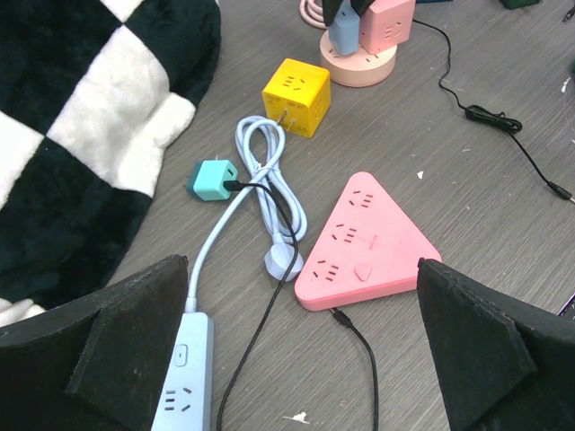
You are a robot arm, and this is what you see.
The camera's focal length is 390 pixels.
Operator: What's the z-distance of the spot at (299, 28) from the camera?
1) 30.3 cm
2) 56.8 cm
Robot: 2
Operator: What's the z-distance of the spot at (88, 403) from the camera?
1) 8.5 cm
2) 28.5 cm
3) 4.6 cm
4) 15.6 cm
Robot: 1
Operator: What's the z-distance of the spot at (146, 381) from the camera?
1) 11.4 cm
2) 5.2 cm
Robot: 1
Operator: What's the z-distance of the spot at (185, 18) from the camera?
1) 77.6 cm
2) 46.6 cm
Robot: 2
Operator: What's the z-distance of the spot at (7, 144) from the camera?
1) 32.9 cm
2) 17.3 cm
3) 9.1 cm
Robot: 1
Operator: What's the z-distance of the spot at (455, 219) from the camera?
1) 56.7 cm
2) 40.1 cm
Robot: 2
